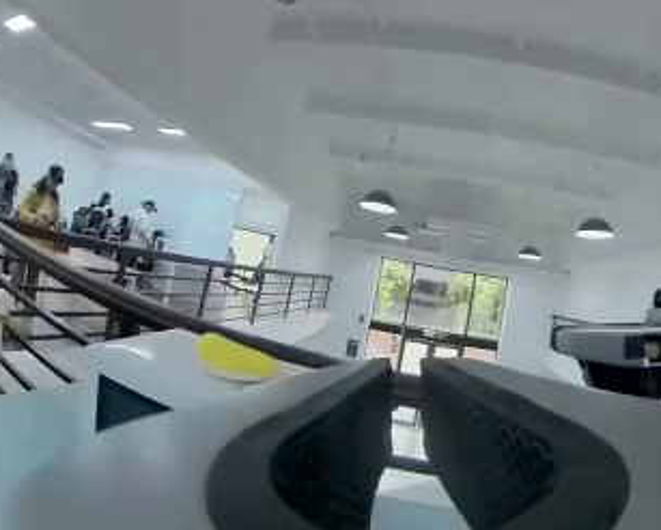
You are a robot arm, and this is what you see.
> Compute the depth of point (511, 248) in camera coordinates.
Maybe 237.3 in.
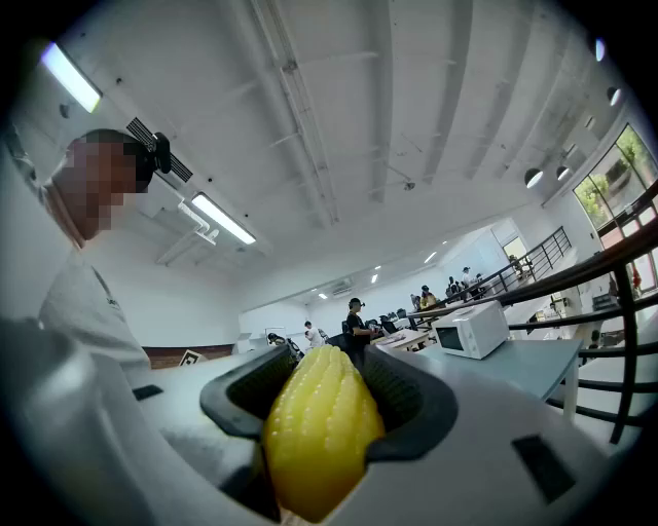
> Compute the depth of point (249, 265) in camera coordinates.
Maybe 141.5 in.
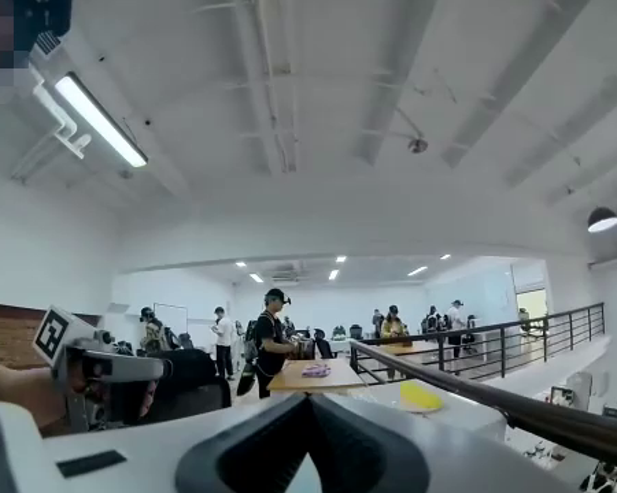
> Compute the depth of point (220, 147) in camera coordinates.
Maybe 98.8 in.
